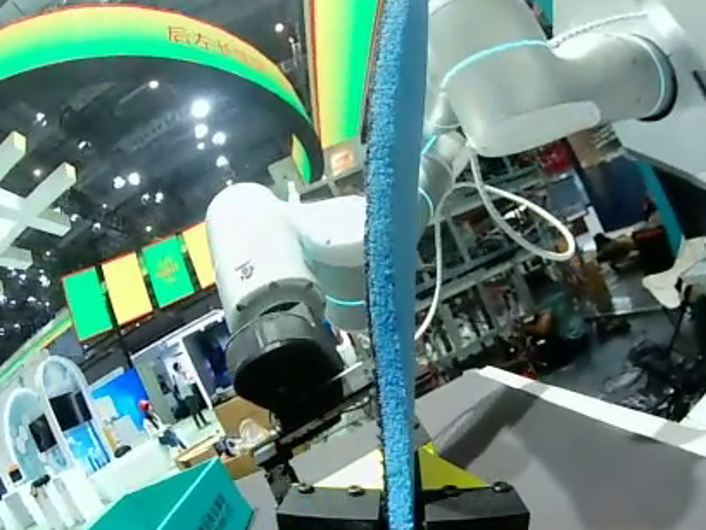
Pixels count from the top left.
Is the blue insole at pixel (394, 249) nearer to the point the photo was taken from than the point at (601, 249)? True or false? True.
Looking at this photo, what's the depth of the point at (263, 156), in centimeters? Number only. 663.5
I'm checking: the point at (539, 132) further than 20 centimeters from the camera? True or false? True.
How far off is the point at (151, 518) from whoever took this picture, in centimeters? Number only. 59.1
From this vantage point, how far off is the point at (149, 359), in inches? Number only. 234.9
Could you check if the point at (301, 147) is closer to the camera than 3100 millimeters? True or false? False.
